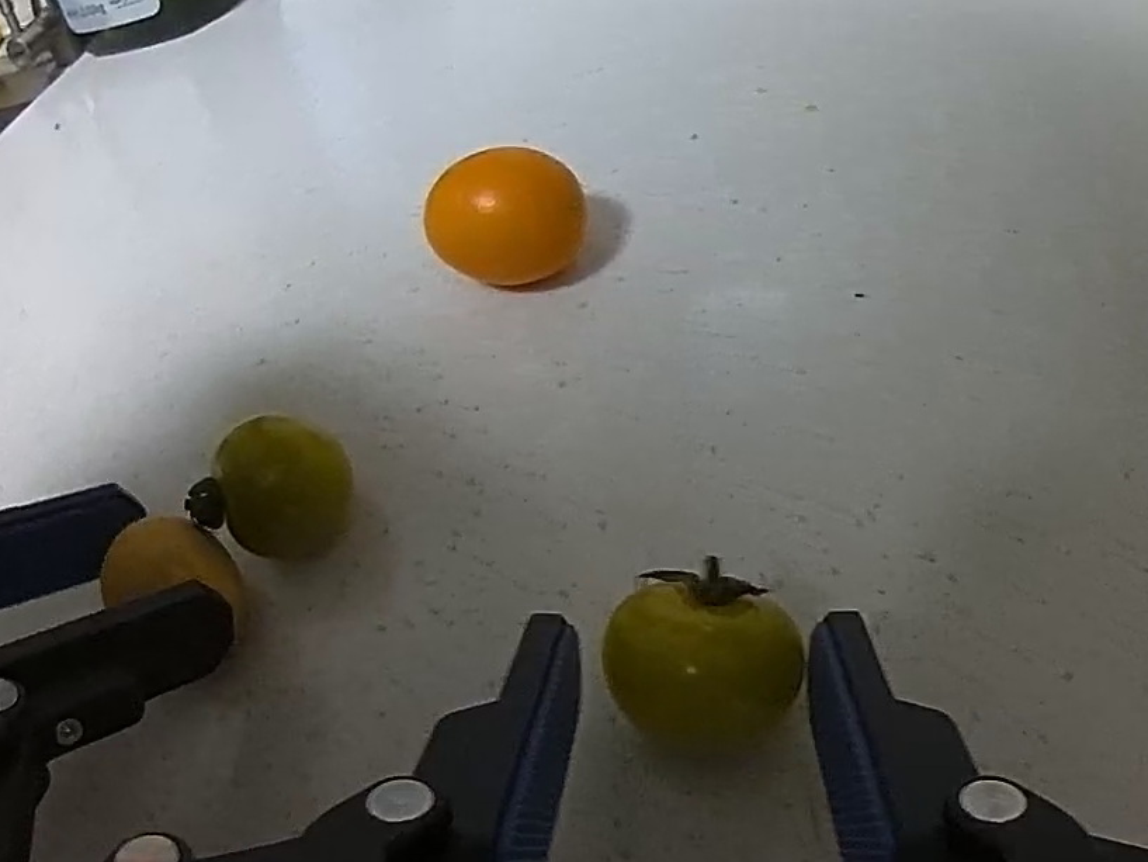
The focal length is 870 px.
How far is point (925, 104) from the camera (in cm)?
24.5
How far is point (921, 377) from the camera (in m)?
0.178
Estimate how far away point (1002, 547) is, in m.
0.152
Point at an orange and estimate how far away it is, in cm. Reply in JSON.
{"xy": [505, 213], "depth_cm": 18.5}
